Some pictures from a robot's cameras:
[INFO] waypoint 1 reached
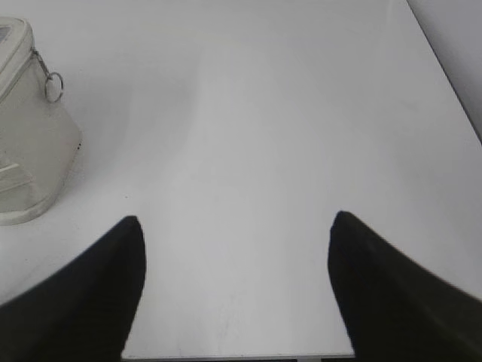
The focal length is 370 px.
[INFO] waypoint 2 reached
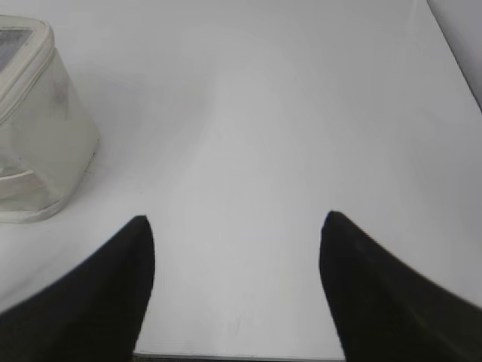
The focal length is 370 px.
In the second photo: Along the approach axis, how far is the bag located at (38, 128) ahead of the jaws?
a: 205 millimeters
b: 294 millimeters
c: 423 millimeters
a: 205 millimeters
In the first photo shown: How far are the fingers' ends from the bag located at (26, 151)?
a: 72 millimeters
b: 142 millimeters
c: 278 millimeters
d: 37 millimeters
c: 278 millimeters
